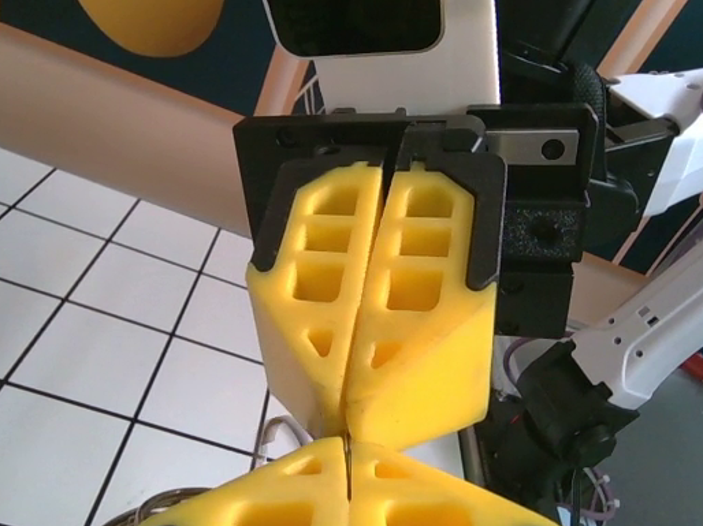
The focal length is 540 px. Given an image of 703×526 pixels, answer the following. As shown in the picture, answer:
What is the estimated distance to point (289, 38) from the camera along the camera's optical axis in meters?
0.141

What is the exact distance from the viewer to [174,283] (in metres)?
0.553

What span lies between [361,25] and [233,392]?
0.398 metres

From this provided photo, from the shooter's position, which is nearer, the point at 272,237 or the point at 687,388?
the point at 272,237

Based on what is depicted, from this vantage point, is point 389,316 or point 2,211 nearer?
point 389,316

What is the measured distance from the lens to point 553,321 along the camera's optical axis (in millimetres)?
166

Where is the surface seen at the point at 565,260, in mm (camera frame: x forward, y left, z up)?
(159, -62, 1)

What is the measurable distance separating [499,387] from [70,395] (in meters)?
0.451

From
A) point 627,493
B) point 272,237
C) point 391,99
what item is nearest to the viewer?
point 272,237

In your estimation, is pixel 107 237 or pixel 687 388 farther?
pixel 687 388

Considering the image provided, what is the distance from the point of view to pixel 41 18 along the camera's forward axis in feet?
2.005

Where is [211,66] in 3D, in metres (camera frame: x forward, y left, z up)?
(0.639, 0.166, 0.233)

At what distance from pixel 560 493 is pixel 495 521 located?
0.503m

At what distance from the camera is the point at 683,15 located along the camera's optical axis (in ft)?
1.957

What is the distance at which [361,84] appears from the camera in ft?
0.503

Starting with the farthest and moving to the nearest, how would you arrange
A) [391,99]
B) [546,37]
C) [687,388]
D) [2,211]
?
[687,388] → [2,211] → [546,37] → [391,99]

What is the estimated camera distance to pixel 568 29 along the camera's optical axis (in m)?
0.196

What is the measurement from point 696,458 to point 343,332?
2.497 ft

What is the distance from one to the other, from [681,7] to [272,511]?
0.708m

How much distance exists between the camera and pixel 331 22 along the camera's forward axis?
135mm

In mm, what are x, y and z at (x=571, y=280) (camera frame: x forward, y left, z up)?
(158, -64, -5)

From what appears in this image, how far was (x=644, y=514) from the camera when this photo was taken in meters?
0.564

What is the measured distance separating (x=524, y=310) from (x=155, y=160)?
0.631 metres
